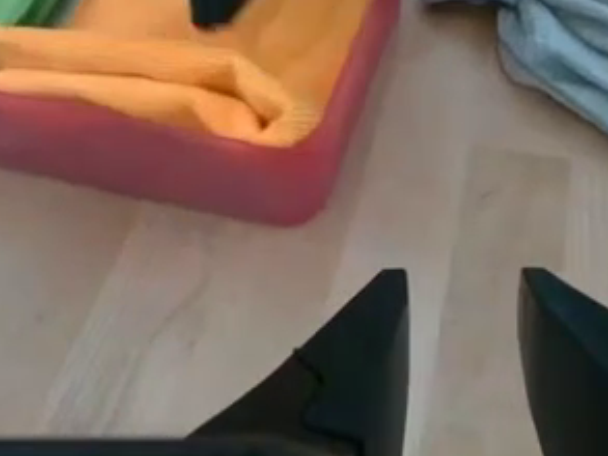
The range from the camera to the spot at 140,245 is 12 in.
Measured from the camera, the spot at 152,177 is 12 in away.
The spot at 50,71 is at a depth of 11 in.
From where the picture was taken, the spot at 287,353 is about 11 in away.
